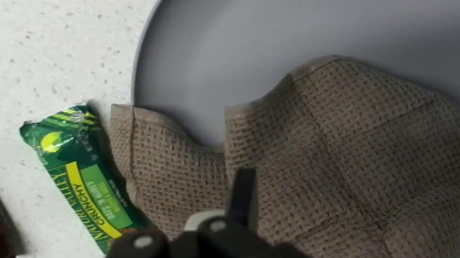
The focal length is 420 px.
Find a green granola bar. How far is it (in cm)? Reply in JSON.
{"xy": [68, 140], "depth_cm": 28.1}
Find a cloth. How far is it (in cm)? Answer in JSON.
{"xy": [369, 154], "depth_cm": 24.2}
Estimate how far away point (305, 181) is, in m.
0.24
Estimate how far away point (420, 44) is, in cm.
26.7
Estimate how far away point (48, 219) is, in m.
0.34
